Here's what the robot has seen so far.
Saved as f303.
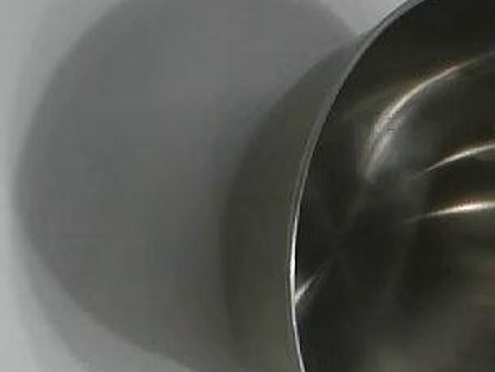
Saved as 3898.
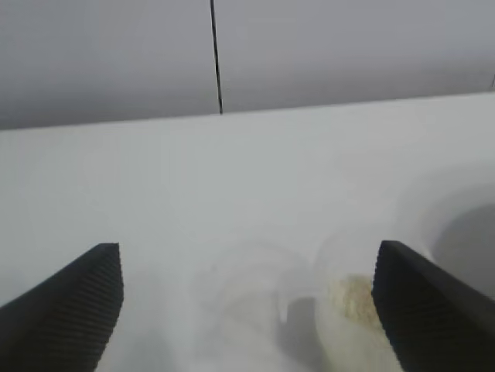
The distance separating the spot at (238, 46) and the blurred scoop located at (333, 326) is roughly 36.0 centimeters.
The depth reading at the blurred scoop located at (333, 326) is 26.2 centimeters.
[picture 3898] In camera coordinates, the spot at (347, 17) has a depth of 49.5 centimeters.
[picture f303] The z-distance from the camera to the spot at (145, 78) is 35.6 centimeters.
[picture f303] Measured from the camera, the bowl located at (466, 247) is 38.2 centimeters away.
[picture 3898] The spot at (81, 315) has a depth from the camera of 9.7 centimeters.
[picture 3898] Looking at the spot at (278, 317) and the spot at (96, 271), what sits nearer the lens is the spot at (96, 271).
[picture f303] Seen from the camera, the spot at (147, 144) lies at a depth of 35.5 centimeters.
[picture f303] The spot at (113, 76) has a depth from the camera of 34.7 centimeters.
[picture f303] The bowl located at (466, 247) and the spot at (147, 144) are 15.0 centimeters apart.
